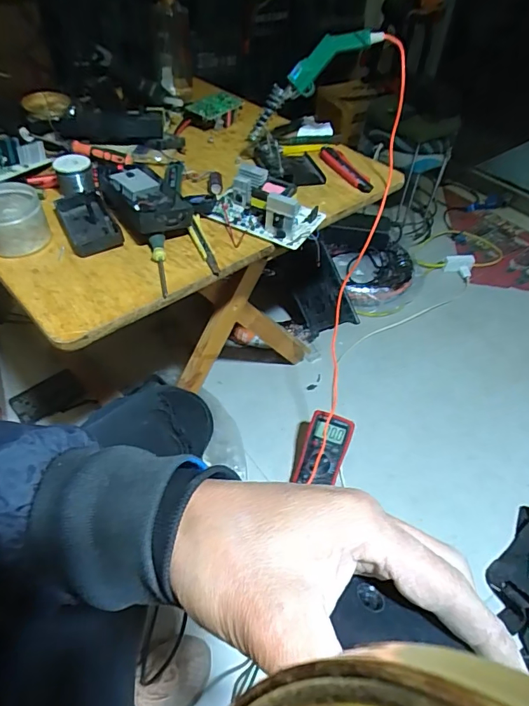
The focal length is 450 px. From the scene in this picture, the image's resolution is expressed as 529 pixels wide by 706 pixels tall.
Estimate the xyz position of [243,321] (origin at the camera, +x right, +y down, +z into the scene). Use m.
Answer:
(-0.041, -0.062, 0.878)

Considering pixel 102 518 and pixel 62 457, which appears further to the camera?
pixel 62 457

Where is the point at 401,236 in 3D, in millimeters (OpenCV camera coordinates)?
(456, -389, 1486)

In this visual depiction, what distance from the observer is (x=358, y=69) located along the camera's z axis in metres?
1.517

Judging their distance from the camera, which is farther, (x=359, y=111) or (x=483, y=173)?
(x=483, y=173)

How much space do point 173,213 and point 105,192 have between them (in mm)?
128

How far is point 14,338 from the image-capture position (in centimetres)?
119.7

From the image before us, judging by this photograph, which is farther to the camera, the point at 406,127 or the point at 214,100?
the point at 406,127

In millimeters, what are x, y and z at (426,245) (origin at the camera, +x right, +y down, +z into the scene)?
(573, -380, 1575)

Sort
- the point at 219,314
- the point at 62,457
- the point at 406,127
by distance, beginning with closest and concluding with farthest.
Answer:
1. the point at 62,457
2. the point at 219,314
3. the point at 406,127

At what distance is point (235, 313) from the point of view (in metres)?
0.830

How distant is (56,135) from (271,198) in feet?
1.377

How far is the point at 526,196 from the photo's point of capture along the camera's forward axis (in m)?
1.689

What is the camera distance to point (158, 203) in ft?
2.052

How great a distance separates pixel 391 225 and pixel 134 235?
1.061 m

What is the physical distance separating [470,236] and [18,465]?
5.603 feet

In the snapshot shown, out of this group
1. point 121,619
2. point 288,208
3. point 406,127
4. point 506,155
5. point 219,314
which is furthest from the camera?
point 506,155

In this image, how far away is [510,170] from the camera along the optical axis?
5.493 feet

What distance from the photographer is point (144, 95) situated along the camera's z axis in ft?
2.638

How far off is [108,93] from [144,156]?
15.5 centimetres

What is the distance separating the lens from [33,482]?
21.7cm

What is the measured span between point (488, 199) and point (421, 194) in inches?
11.63

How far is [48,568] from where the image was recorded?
209mm
